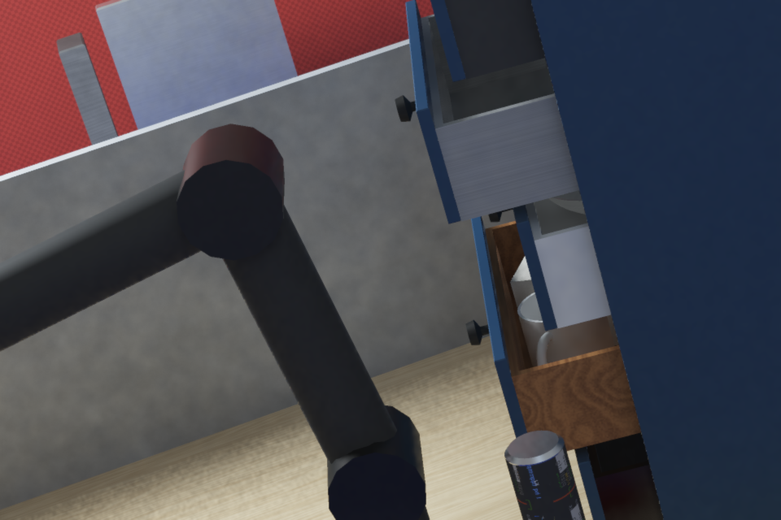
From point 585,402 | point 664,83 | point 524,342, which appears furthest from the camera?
point 524,342

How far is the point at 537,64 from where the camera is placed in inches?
78.50

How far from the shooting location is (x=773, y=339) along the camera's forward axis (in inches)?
66.46

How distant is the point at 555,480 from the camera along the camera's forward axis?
1.542 meters

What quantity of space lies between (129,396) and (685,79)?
0.976 m

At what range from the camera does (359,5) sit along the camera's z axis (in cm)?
472.6

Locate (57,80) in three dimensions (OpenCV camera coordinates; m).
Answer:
(-0.847, -0.458, 4.593)

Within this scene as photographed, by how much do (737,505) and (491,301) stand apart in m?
0.317

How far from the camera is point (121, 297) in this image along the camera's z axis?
2247 mm

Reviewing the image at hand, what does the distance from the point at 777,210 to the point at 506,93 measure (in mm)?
410

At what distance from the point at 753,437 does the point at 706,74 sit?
0.368m

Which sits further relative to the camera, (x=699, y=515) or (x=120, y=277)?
(x=699, y=515)

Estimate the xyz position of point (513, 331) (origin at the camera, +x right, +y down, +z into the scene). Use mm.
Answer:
(128, 74, 1884)

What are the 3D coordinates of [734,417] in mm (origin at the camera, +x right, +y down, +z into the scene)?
(327, 150, 1719)

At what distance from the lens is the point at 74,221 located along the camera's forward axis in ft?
7.226

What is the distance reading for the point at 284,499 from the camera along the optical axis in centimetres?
212.6

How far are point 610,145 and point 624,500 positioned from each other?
14.93 inches

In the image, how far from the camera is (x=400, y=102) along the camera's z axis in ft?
5.930

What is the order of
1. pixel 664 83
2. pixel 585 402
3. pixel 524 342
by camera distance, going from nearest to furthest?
pixel 664 83 → pixel 585 402 → pixel 524 342

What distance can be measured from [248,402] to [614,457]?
55.9 cm

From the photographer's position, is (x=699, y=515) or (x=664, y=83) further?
(x=699, y=515)

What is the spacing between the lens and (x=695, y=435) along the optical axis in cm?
172.6
